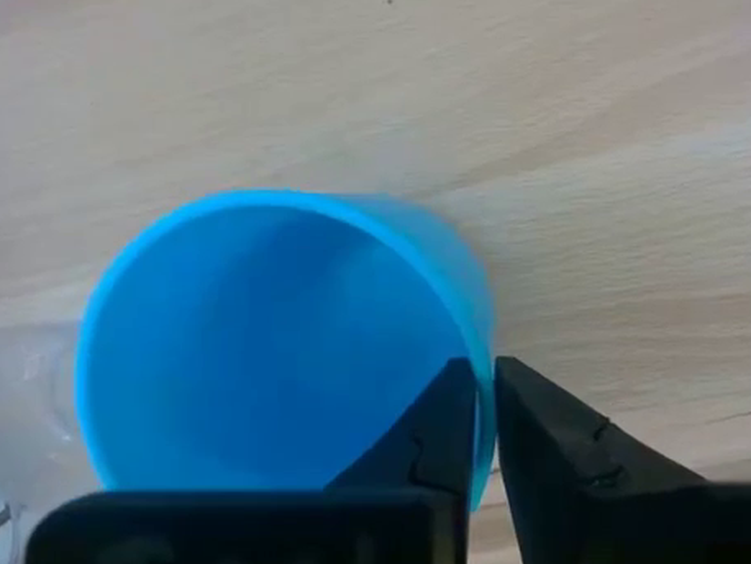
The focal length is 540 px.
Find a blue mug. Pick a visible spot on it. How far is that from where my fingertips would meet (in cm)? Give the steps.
Where the fingertips would meet: pixel (481, 376), depth: about 10.9 cm
Blue mug: pixel (287, 307), depth: about 15.7 cm
Ahead = object depth - fingertip depth = 15.7 - 10.9 = 4.8 cm
Right of the fingertips: about -5.2 cm
Down from the fingertips: about -1.2 cm
Distance = sqrt(ahead^2 + right^2 + down^2) = sqrt(4.8^2 + (-5.2)^2 + (-1.2)^2) = 7.2 cm
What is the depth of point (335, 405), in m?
0.159
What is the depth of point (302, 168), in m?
0.191
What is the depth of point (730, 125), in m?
0.167
